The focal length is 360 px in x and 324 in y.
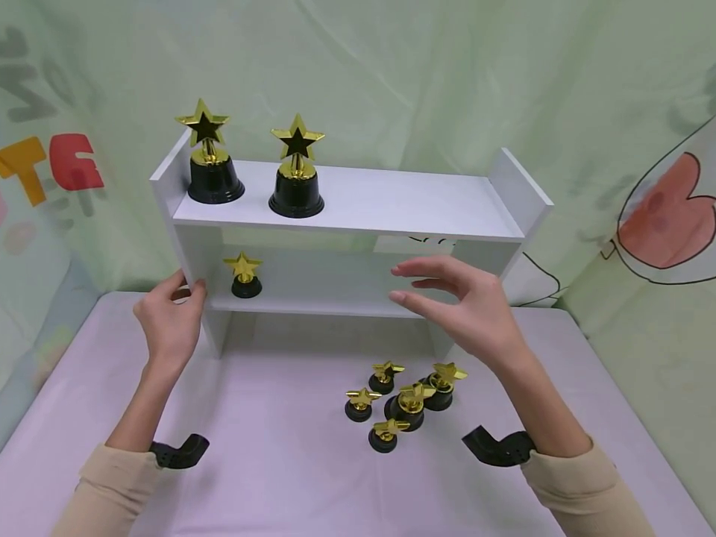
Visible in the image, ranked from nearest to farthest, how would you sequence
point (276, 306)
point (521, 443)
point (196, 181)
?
point (521, 443) < point (196, 181) < point (276, 306)

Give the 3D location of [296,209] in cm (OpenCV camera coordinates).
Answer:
(-7.1, -7.6, 41.1)

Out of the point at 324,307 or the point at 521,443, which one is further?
the point at 324,307

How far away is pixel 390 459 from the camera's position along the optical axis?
0.539 metres

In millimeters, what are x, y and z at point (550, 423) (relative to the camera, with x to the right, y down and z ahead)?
(167, 149, 321)

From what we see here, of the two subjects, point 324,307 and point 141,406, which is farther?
point 324,307

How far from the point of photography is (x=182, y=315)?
412 millimetres

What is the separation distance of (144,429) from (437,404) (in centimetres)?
44.0

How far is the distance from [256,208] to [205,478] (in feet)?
1.375

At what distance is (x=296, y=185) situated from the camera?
0.392 meters

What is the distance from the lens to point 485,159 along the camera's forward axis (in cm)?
52.4

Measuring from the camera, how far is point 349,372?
64.8 centimetres

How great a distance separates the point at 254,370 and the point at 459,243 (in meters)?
0.444

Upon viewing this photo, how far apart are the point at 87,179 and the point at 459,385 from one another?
734 mm

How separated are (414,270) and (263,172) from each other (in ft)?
0.799

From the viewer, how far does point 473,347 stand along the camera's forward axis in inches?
12.74

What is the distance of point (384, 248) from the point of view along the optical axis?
2.217ft

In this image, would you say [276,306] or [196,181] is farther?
[276,306]

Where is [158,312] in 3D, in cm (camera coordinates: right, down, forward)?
(-23.1, 5.6, 39.9)

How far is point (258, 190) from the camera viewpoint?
1.420ft

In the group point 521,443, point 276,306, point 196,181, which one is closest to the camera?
point 521,443

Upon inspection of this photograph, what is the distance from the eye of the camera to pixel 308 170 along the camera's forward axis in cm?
38.8

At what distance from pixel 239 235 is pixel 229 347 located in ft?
0.781
